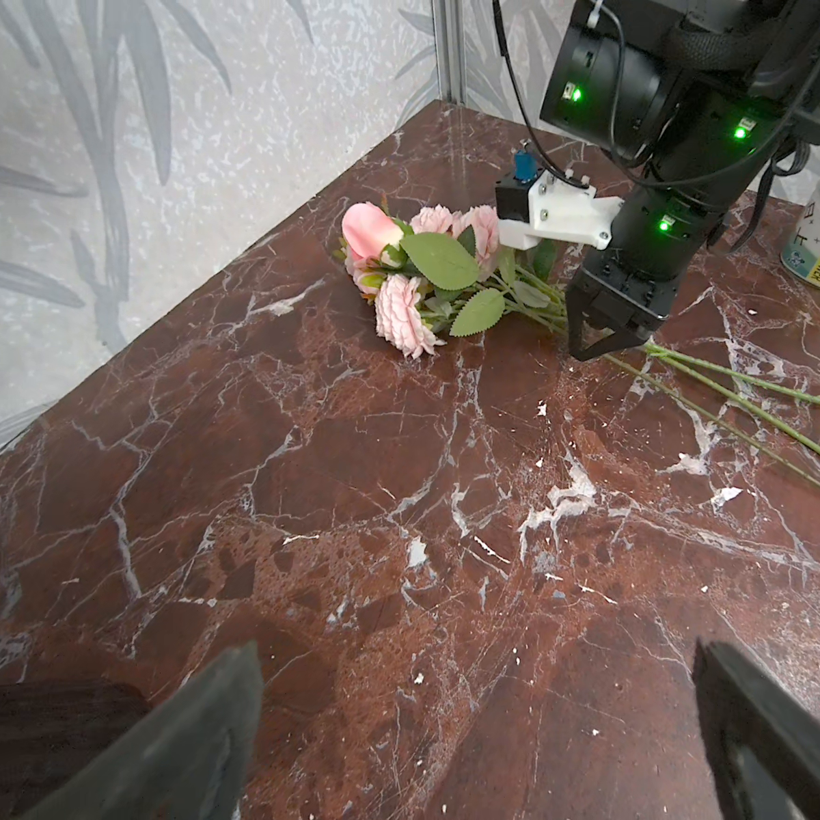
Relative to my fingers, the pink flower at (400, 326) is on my left.
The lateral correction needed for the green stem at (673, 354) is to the right.
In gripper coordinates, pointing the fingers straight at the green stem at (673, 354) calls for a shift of 18.5 centimetres right and 6.5 centimetres down.
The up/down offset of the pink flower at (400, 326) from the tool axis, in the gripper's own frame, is 3.5 centimetres down.
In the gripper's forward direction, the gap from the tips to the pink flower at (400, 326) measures 33.0 centimetres.
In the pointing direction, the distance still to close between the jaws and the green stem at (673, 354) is 34.4 centimetres.
